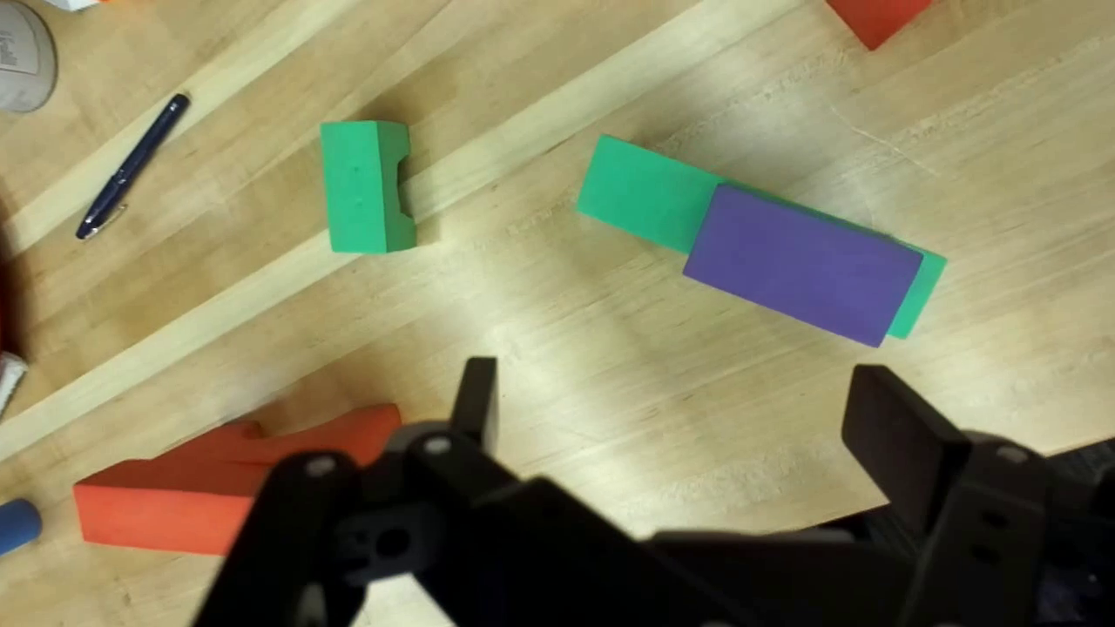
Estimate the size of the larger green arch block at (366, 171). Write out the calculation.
Actual span ≈ 7.4 cm
Edges: (363, 121), (372, 253)
Apparent span = √((372 - 363)² + (253 - 121)²) = 132 px
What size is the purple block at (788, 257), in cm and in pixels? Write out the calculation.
Actual span ≈ 7.6 cm
Edges: (702, 225), (901, 301)
Apparent span = √((901 - 702)² + (301 - 225)²) = 213 px
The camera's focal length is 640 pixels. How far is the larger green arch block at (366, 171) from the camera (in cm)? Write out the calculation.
Distance = focal length × actual span / apparent span = 640 × 7.4 / 132 = 35.9 cm
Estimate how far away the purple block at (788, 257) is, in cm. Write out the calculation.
Distance = focal length × actual span / apparent span = 640 × 7.6 / 213 = 22.8 cm
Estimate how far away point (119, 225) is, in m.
0.456
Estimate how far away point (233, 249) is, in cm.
43.8
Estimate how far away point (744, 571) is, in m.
0.088
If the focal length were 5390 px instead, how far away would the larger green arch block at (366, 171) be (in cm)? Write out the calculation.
Distance = focal length × actual span / apparent span = 5390 × 7.4 / 132 = 302.2 cm
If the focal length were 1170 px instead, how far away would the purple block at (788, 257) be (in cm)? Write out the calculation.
Distance = focal length × actual span / apparent span = 1170 × 7.6 / 213 = 41.7 cm
